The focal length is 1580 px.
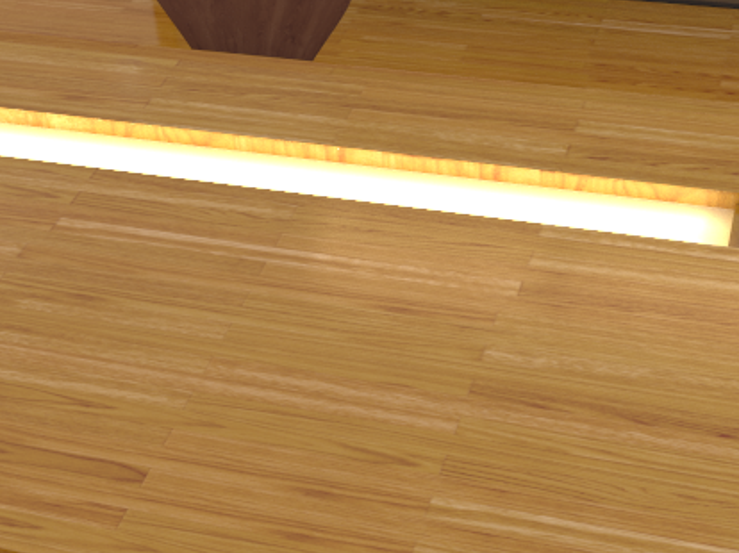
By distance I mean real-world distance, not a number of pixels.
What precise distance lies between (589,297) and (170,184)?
48cm

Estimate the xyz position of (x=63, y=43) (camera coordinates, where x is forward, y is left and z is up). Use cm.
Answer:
(259, 51, 39)

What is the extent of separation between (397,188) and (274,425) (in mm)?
397

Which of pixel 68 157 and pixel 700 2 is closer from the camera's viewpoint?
pixel 68 157

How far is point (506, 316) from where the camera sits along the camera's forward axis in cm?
149

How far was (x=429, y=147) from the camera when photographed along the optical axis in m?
1.72

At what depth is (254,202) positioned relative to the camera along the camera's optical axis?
1661mm

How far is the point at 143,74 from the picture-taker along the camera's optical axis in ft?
6.18

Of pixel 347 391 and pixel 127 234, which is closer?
pixel 347 391

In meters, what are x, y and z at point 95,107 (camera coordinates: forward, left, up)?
(1.83, 0.32, 0.20)

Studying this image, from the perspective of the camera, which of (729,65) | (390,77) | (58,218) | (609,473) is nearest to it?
(609,473)

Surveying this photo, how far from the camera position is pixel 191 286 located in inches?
61.2

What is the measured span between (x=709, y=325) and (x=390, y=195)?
39cm

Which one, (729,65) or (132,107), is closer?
(132,107)

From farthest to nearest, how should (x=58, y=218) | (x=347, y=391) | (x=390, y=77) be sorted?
(x=390, y=77)
(x=58, y=218)
(x=347, y=391)

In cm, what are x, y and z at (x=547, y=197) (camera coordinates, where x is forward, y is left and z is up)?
(167, -19, 8)

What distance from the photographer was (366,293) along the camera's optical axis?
1.53 metres

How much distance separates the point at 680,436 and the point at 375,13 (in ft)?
8.60

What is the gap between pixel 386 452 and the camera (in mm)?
1362

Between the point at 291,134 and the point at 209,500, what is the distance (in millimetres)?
551

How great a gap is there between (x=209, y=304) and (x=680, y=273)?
453 mm

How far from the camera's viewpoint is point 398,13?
384 cm

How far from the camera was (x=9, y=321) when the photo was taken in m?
1.53
